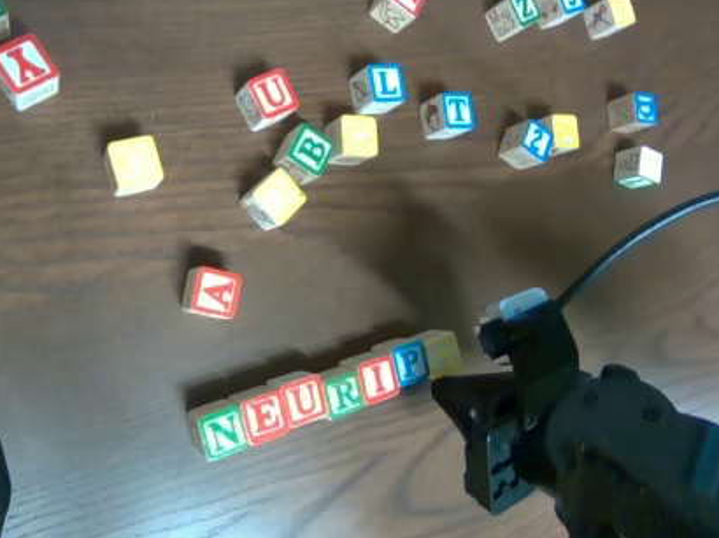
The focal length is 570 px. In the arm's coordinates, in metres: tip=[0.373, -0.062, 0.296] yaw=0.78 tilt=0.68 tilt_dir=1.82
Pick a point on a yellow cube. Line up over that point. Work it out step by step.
Yellow cube: pixel (132, 163)
Spot straight below the gripper: (99, 367)
Error right in the image ≈ 0.011 m
Error up in the image ≈ 0.131 m
Image right, in the arm's axes = (cos(yaw), sin(yaw)) = (cos(0.78), sin(0.78)) = (0.711, 0.703)
Image up, in the arm's axes = (-sin(yaw), cos(yaw)) = (-0.703, 0.711)
Move = error right × image right + error up × image up = 0.011 × (0.711, 0.703) + 0.131 × (-0.703, 0.711) = (-0.084, 0.101) m
Target = tip + move = (0.373, -0.062) + (-0.084, 0.101) = (0.289, 0.039) m
Length of the move = √((-0.084)² + 0.101²) = 0.131 m
Lined up already (within 0.02 m)? 0.131 ≥ 0.02, so no
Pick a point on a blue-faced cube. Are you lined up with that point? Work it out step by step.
Blue-faced cube: pixel (377, 90)
Spot straight below the gripper: (99, 367)
Error right in the image ≈ 0.191 m
Error up in the image ≈ 0.210 m
Image right, in the arm's axes = (cos(yaw), sin(yaw)) = (cos(0.78), sin(0.78)) = (0.711, 0.703)
Image up, in the arm's axes = (-sin(yaw), cos(yaw)) = (-0.703, 0.711)
Move = error right × image right + error up × image up = 0.191 × (0.711, 0.703) + 0.210 × (-0.703, 0.711) = (-0.012, 0.284) m
Target = tip + move = (0.373, -0.062) + (-0.012, 0.284) = (0.361, 0.222) m
Length of the move = √((-0.012)² + 0.284²) = 0.284 m
Lined up (within 0.02 m)? 0.284 ≥ 0.02, so no
